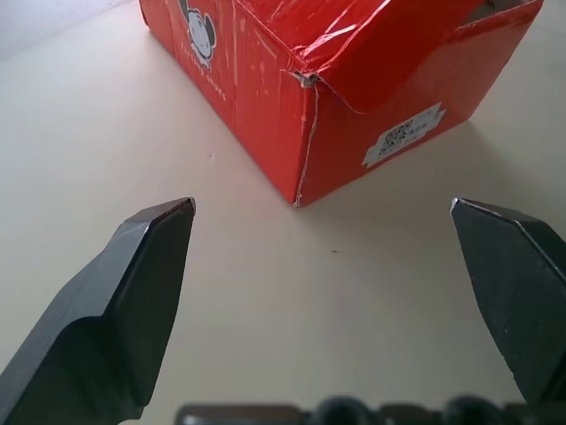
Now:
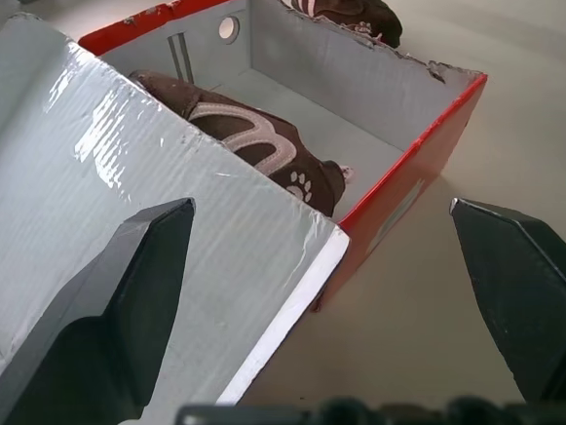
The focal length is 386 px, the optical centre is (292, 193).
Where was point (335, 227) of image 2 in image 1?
moved
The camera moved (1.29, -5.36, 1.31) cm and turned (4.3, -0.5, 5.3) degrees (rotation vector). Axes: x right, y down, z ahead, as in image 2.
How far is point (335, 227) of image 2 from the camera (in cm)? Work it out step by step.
In image 1: it moved, so can't triangulate
Depth by eye ≈ 11.1 cm
